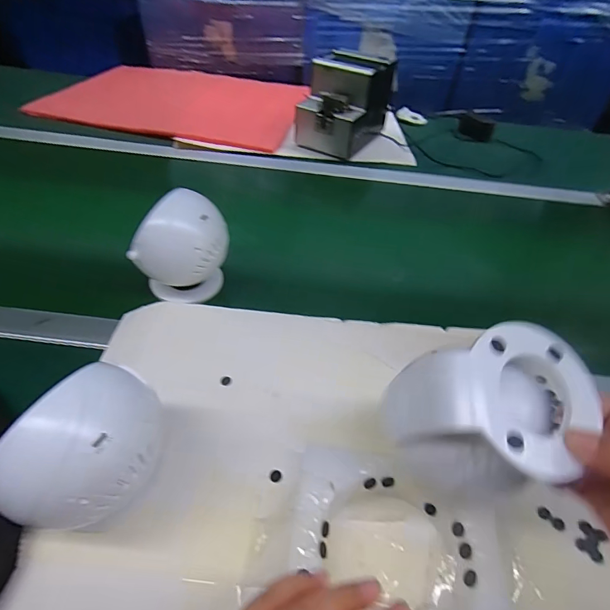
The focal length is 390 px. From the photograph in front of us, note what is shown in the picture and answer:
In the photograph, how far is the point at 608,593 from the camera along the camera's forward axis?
292mm

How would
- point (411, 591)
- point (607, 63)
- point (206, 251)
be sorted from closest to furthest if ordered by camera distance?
point (411, 591) < point (206, 251) < point (607, 63)

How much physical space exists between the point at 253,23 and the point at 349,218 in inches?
22.18

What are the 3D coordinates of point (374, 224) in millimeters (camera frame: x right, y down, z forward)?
(217, -250, 1211)

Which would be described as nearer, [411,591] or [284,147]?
[411,591]

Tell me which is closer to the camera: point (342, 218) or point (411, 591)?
point (411, 591)

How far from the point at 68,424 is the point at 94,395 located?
0.021 metres

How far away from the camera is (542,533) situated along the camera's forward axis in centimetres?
31.7

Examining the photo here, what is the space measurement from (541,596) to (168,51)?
1.262 meters

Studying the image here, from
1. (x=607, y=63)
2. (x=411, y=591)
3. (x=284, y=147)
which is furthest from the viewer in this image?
(x=607, y=63)

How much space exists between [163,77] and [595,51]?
1.124 meters

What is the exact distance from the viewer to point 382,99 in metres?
0.821

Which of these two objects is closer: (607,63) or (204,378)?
(204,378)

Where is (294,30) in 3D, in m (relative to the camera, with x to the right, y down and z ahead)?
(-0.028, -0.695, 0.990)

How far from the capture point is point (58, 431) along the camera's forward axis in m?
0.231

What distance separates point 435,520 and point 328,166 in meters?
0.660

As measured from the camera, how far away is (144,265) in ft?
1.368

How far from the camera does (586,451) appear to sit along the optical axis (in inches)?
8.18

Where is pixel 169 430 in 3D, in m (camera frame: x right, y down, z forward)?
(-0.121, 0.111, 0.347)

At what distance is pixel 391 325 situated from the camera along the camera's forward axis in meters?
0.456

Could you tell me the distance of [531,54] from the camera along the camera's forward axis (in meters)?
0.973

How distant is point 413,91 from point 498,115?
0.246m

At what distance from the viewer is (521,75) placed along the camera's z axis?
101.3 centimetres
